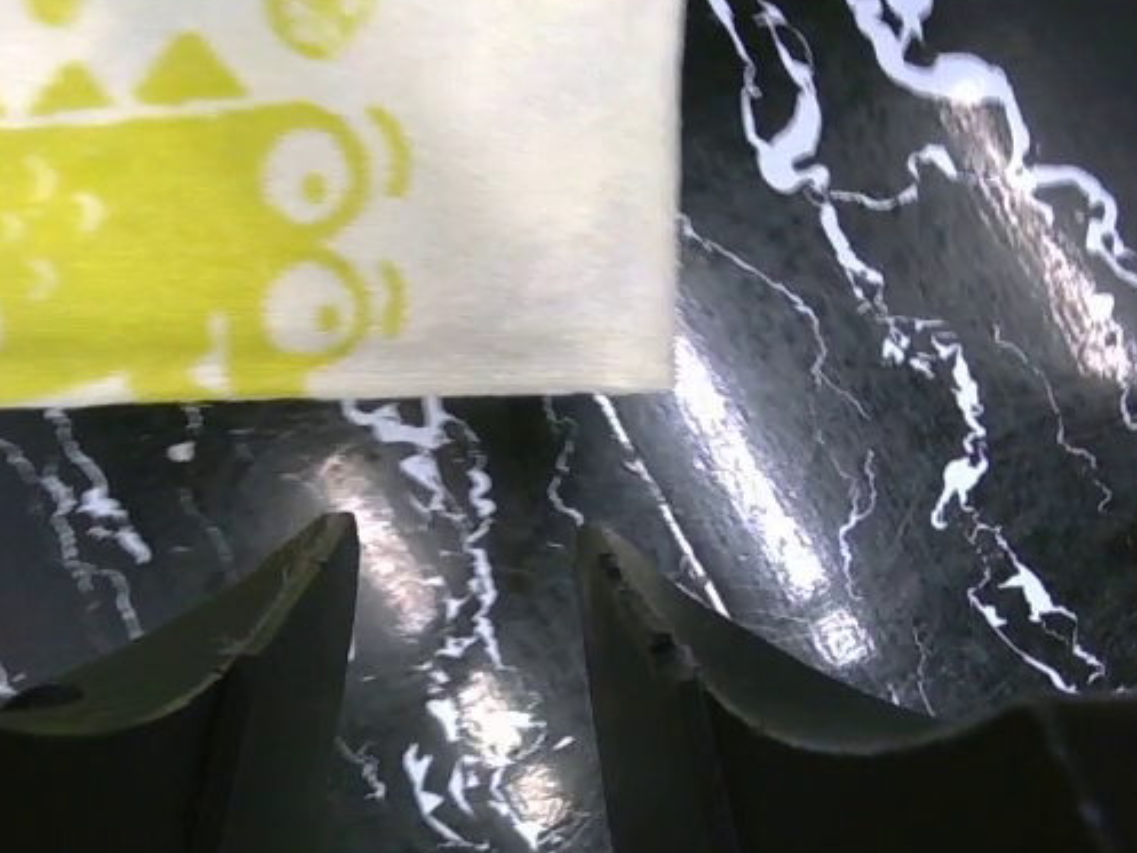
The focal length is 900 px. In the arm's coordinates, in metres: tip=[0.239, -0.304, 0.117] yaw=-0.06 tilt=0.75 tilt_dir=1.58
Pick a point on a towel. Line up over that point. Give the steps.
Towel: pixel (332, 140)
Where the gripper would land: (492, 459)
Gap right in the picture ~ -0.042 m
Gap up in the picture ~ 0.085 m
Picture right, in the arm's axes = (cos(yaw), sin(yaw)) = (cos(-0.06), sin(-0.06)) = (0.998, -0.060)
Picture up, in the arm's axes = (-sin(yaw), cos(yaw)) = (0.060, 0.998)
Move = gap right * picture right + gap up * picture up = -0.042 * (0.998, -0.060) + 0.085 * (0.060, 0.998) = (-0.037, 0.087) m
Target = tip + move = (0.239, -0.304) + (-0.037, 0.087) = (0.202, -0.217) m
Length of the move = sqrt((-0.037)**2 + 0.087**2) = 0.095 m
Already lined up (within 0.02 m)? 0.095 >= 0.02, so no
